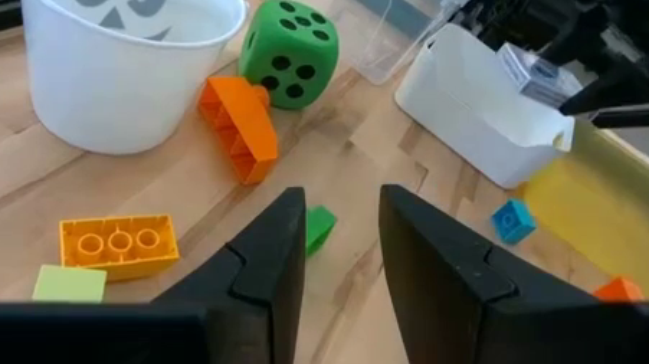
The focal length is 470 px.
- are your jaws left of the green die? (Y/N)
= N
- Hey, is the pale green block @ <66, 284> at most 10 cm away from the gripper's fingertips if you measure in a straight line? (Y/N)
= N
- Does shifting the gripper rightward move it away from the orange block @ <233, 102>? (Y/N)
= Y
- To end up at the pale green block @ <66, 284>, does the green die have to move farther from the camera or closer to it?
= closer
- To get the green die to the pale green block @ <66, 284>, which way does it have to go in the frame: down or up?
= down
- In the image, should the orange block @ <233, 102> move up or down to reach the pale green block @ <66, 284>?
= down
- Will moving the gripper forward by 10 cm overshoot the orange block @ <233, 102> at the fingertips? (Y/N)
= N
